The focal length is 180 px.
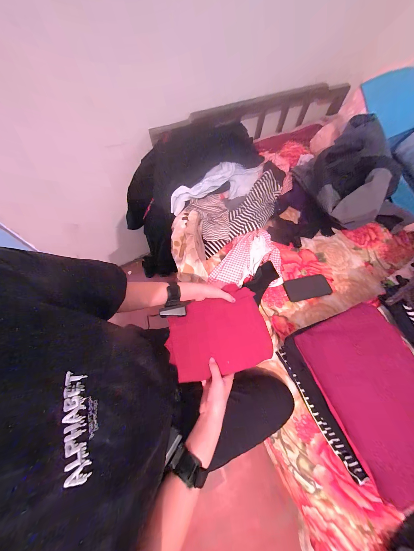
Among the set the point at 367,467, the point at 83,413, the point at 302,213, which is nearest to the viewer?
the point at 83,413

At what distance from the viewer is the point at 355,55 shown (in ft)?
3.034

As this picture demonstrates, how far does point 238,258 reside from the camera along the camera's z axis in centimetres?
64.8

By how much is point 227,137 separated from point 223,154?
78 mm

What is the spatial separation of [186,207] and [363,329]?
0.671 m

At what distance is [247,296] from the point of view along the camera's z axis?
0.552 meters

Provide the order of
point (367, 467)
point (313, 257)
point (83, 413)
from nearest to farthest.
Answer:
point (83, 413)
point (367, 467)
point (313, 257)

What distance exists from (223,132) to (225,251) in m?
0.552

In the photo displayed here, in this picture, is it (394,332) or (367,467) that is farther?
(394,332)

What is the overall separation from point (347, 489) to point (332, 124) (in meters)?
1.300

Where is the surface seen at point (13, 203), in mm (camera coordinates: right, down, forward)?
(-608, -227, 566)

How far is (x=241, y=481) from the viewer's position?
1.161m

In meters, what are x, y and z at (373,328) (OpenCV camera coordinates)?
(0.414, 0.131, 0.449)

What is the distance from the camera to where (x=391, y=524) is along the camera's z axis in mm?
384

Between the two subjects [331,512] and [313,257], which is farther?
[313,257]

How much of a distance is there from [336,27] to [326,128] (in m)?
0.383

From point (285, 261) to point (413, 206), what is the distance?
537 mm

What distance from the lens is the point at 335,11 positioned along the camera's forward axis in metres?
0.724

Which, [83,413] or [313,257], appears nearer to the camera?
[83,413]

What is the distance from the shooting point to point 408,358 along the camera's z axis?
0.425 m

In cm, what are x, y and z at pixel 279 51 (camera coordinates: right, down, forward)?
(30.7, -95.1, 76.5)

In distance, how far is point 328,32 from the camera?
78.6 cm

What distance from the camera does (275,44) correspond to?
29.00 inches
